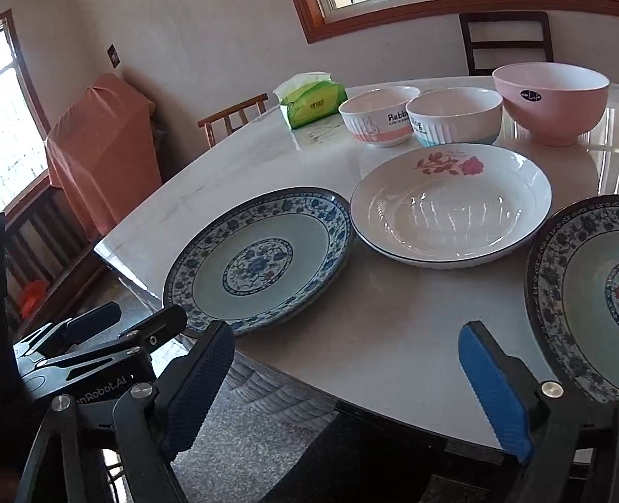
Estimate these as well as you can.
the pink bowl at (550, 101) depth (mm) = 213
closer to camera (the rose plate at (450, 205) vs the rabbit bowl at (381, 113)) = rose plate
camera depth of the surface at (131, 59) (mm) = 1892
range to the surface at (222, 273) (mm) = 299
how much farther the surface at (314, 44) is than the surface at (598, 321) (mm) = 1095
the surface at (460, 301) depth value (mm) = 188
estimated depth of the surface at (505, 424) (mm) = 65
